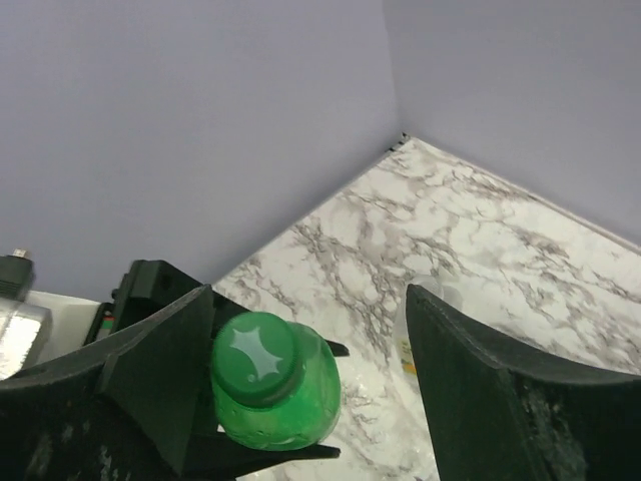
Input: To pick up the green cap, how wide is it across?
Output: 2.9 cm.
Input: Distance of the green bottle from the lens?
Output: 12.5 cm.
